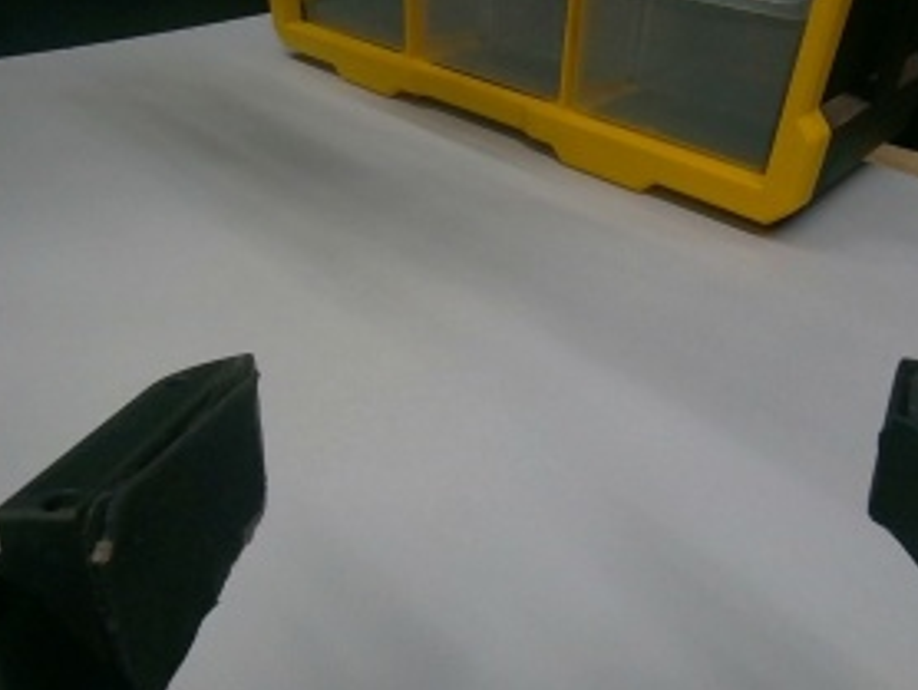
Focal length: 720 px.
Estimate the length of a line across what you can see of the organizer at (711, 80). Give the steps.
True size ≈ 30.9 cm
Edge pixels: (374, 90), (916, 90)
Size in pixels = 916 - 374 = 542 px
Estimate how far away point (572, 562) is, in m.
0.185
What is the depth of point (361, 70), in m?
0.466
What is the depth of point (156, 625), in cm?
6.7
